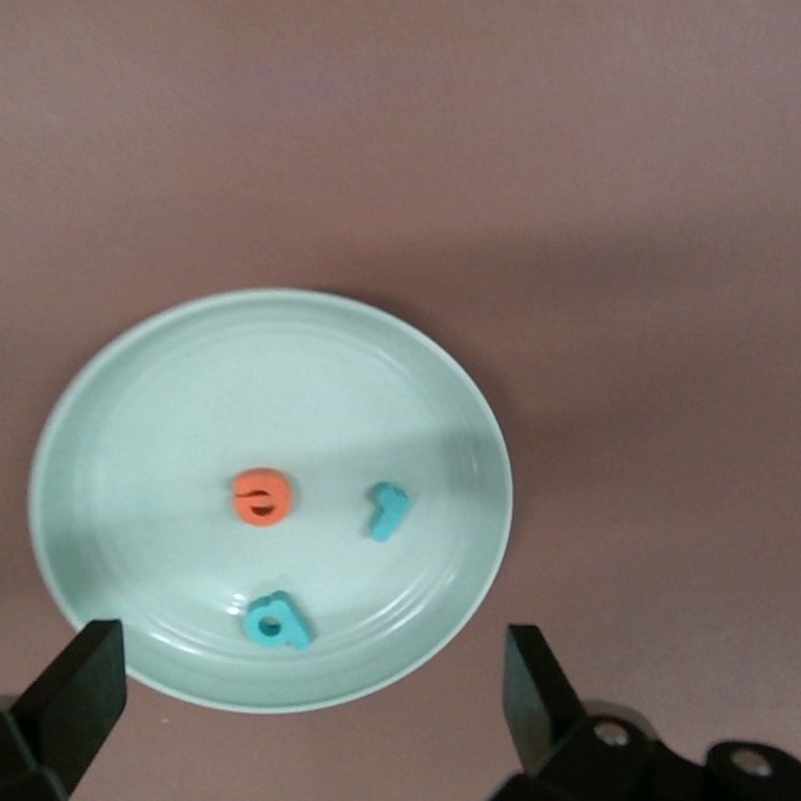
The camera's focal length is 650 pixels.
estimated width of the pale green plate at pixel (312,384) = 0.197 m
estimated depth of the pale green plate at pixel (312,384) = 0.272 m
